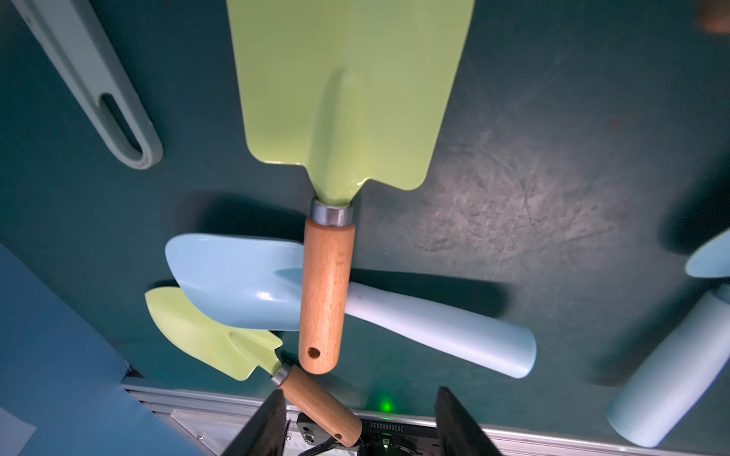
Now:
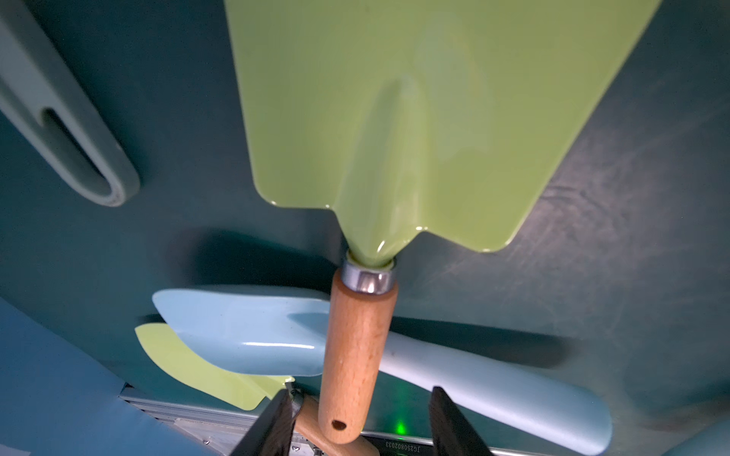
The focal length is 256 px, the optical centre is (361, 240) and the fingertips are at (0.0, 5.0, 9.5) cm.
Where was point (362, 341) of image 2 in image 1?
[328, 268]
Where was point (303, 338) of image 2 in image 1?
[286, 290]
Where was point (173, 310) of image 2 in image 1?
[181, 258]
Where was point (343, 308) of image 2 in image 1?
[312, 238]
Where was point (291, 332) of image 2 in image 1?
[276, 281]
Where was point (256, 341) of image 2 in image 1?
[247, 289]
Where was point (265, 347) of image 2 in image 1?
[255, 299]
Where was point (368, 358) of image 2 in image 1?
[334, 283]
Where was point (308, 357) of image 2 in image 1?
[291, 306]
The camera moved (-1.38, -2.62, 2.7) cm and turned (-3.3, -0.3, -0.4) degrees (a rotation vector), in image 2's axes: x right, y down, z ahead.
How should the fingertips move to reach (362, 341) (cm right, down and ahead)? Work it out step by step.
In image 1: (328, 268)
Lens distortion: small
Corrected for the turn = (328, 268) rotated by (3.3, 0.3, 0.4) degrees = (329, 253)
Shift in y = 253 - 341 = -88 px
Pixels from centre = 253 - 240 = 13 px
Depth = (focal length × move down - pixels from centre × move ahead) / shift = (256 × (-2.62) - 13 × 2.7) / (-88) = (-670.72 - 35.1) / (-88) = -705.82 / (-88) = 8.0 cm
Right of the camera ≈ 0.1 cm
Down from the camera ≈ 3.0 cm
From the fingertips = (right, down, depth) - fingertips = (0.1, 3.0, 8.0) - (0.0, 5.0, 9.5) = (0.1, -2.0, -1.5) cm
Is that point where the fingertips would close? no
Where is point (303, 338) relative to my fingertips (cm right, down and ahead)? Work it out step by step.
In image 1: (286, 290)
Lens distortion: small
Corrected for the turn = (286, 290) rotated by (3.3, 0.3, 0.4) degrees = (288, 274)
Shift in y = 274 - 338 = -64 px
Pixels from centre = 274 - 240 = 34 px
Depth = (focal length × move down - pixels from centre × move ahead) / shift = (256 × (-2.62) - 34 × 2.7) / (-64) = (-670.72 - 91.8) / (-64) = -762.52 / (-64) = 11.9 cm
Right of the camera ≈ -2.7 cm
Down from the camera ≈ 4.2 cm
From the fingertips = (right, down, depth) - fingertips = (-2.7, 4.2, 11.9) - (0.0, 5.0, 9.5) = (-2.7, -0.8, 2.4) cm
Is that point where the fingertips would close? no
